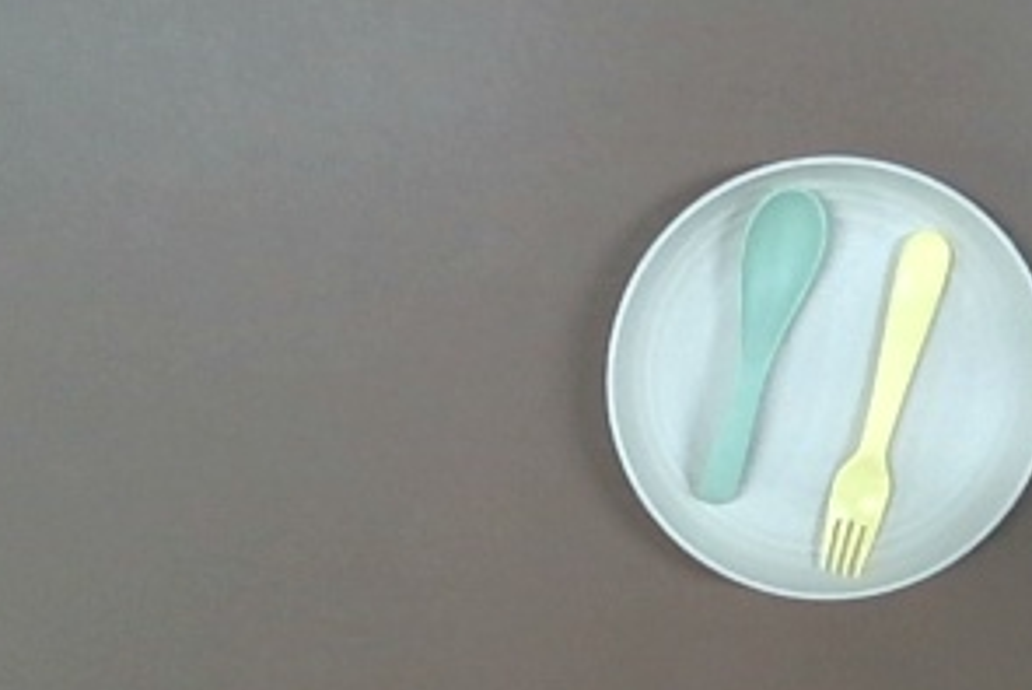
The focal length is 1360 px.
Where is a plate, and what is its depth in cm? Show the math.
Location: (998, 369)
Opposite edges: (830, 155), (830, 600)
Size in pixels = 600 - 155 = 445 px
Actual size ≈ 20.3 cm
Distance from the camera = focal length · actual size / size in pixels = 1360 · 20.3 / 445 = 62.0 cm
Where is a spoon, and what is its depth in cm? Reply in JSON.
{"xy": [760, 341], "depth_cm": 61.1}
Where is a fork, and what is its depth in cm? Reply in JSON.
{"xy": [883, 401], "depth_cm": 61.8}
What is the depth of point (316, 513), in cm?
63.2
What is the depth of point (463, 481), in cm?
63.1
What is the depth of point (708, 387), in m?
0.623
